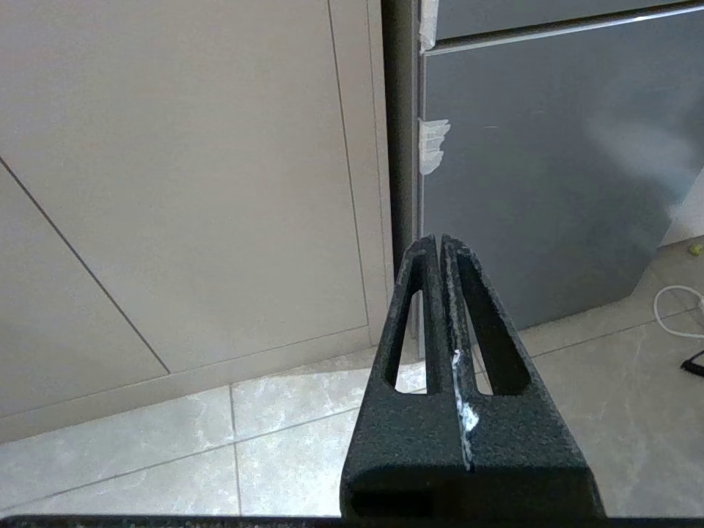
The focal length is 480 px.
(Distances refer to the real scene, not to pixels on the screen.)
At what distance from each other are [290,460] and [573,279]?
76.6 cm

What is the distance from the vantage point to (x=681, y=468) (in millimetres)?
924

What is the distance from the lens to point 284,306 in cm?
100.8

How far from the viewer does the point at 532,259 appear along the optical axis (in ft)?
3.159

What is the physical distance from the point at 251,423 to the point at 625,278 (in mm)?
983

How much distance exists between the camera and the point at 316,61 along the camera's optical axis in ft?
2.127

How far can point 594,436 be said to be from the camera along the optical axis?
996mm

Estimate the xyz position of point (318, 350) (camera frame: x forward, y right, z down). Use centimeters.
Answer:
(117.1, -7.8, 21.3)

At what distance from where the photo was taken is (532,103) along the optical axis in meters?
0.675

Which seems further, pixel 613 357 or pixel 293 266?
pixel 613 357

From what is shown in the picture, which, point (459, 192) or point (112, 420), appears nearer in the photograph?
point (459, 192)

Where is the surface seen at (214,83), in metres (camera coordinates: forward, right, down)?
(0.637, -0.177, -0.236)

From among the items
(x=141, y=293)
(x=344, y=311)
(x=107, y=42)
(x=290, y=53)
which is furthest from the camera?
(x=344, y=311)

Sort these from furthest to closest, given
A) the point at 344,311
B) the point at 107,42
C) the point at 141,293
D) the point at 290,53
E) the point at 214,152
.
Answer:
the point at 344,311, the point at 141,293, the point at 214,152, the point at 290,53, the point at 107,42

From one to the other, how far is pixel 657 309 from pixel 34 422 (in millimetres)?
1532

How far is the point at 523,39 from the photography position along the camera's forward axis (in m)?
0.601

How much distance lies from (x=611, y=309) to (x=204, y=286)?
102.1 centimetres

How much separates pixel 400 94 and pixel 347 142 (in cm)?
11.2

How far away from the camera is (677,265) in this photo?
4.188 ft

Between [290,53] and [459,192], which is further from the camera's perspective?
[459,192]

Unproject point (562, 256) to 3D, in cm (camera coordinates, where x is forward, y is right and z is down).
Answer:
(98.8, 45.7, -1.7)

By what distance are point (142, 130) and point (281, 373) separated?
0.706 m

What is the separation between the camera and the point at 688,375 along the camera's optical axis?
1056 mm
